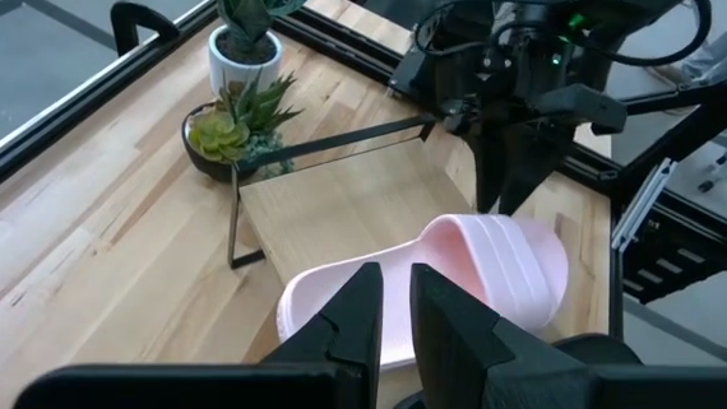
(1) Could you work out the distance between the point at (723, 195) and the point at (339, 254) (millimeters)? No need to be exact. Reply in plain English.
Solution: I get 2538 mm.
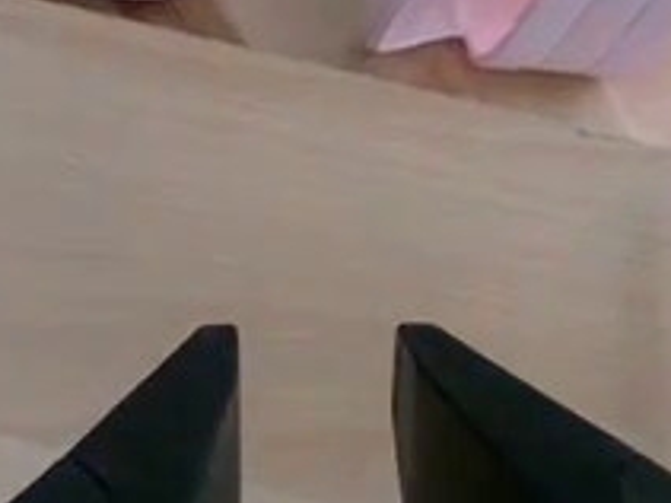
(2) Could you work out the distance between the point at (663, 498) and the point at (77, 335) (millimeters)? No need to be exact. Reply in plain English.
Solution: I get 177 mm.
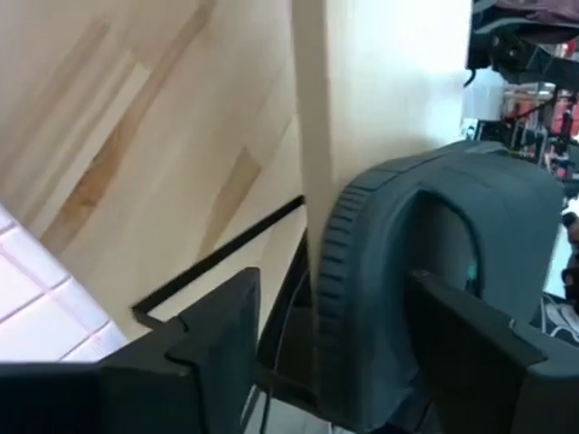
(3) Could you work out the distance between the point at (393, 99) and the point at (512, 199) (millimeters)? No need to be exact. Reply in plain English.
Solution: I get 62 mm.
